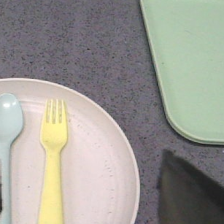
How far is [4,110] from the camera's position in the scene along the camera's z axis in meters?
0.33

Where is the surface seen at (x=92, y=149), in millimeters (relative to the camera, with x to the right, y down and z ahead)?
(-18, 34, 333)

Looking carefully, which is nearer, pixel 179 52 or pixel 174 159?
pixel 174 159

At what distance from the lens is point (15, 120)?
0.33 metres

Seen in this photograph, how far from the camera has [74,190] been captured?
1.006ft

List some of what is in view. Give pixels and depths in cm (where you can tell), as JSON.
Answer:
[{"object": "fork", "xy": [52, 191], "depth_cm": 29.1}, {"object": "blue spoon", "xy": [3, 171]}]

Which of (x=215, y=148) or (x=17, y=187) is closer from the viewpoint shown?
(x=17, y=187)

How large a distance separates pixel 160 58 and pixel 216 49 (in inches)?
3.25

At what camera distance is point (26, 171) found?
1.015 ft

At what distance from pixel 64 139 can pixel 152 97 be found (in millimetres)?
117

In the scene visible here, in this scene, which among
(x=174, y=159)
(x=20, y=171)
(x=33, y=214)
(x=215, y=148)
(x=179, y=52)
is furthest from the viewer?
(x=179, y=52)

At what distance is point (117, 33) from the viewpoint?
45.1 centimetres

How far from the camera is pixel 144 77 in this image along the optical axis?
0.41 meters

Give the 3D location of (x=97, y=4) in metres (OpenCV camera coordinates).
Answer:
(-0.020, -0.147, 0.485)

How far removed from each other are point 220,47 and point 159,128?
16.7cm

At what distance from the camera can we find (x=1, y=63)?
1.260ft

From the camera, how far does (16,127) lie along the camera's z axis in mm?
325

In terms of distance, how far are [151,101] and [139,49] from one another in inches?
3.32
